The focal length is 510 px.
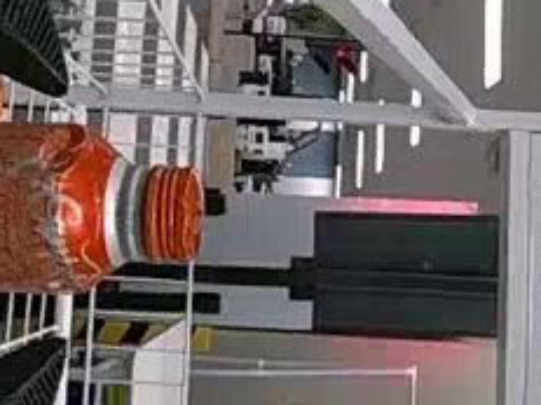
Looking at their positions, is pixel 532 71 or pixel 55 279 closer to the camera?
pixel 55 279

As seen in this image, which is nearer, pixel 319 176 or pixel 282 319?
pixel 282 319

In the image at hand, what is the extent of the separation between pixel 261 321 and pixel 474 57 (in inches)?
136.00

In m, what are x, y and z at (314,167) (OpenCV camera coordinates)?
(0.772, -0.610, 8.898)

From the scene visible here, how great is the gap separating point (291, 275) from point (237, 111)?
0.903 meters

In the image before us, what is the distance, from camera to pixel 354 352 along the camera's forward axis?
195.7cm

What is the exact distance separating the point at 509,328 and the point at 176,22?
14.536 feet

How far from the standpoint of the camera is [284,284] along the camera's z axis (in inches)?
50.05

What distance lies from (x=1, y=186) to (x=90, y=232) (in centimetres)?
3.3

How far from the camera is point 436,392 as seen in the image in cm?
191.6

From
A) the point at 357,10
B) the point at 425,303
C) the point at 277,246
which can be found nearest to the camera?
the point at 357,10

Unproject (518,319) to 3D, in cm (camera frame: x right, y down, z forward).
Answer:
(18.8, 8.9, 38.2)

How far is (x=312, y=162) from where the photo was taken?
893.1 cm

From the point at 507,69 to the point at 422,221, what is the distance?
9.387ft

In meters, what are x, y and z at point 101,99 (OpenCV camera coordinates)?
(-0.135, -0.082, 0.406)

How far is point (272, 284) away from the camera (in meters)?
1.264

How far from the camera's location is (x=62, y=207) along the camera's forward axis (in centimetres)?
17.1

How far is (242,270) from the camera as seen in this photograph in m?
1.266

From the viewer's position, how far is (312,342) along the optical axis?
77.87 inches

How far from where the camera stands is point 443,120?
392 millimetres

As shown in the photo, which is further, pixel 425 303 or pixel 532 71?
pixel 532 71

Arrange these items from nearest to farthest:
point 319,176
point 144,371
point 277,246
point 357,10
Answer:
1. point 357,10
2. point 144,371
3. point 277,246
4. point 319,176

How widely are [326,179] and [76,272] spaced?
28.771 ft
